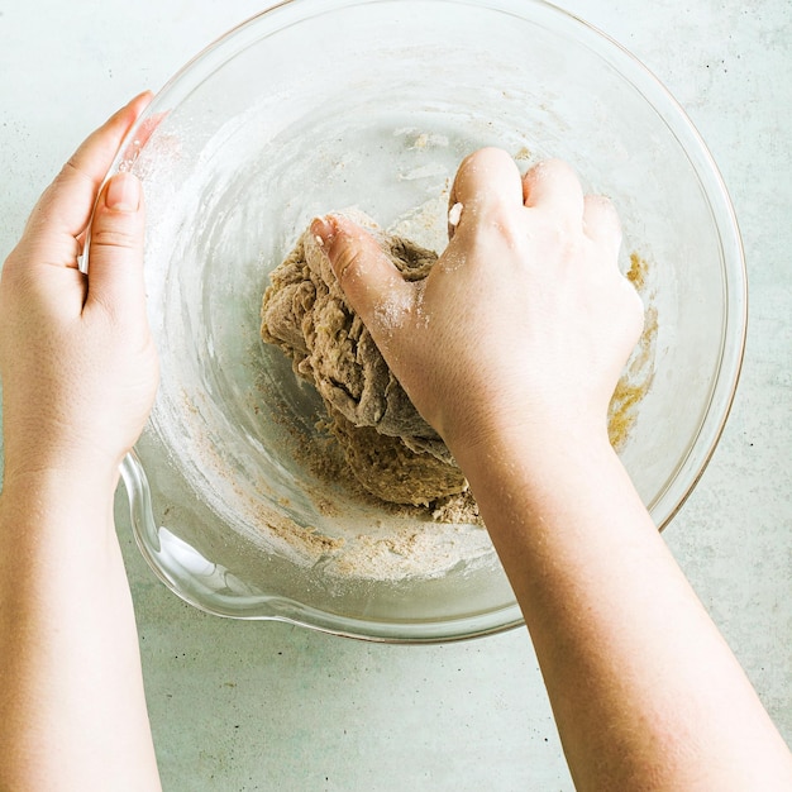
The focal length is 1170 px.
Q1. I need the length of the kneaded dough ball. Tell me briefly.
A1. Around 12.5cm, longest side.

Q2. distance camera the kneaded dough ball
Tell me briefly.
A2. The camera is 49.1cm from the kneaded dough ball.

